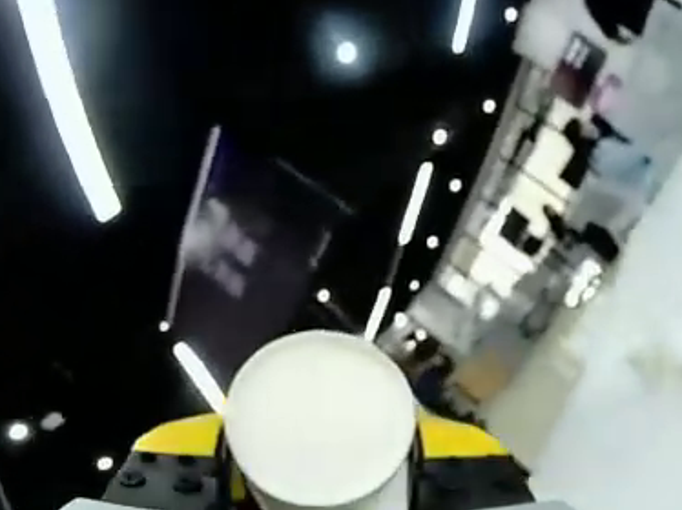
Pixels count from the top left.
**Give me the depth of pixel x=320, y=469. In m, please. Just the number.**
0.084

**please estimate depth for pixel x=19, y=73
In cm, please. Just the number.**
127.2

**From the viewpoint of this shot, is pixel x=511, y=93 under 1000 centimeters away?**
yep

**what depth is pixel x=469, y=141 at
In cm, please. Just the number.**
498.5

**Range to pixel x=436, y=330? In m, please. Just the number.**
5.299

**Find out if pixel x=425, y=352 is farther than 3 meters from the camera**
yep

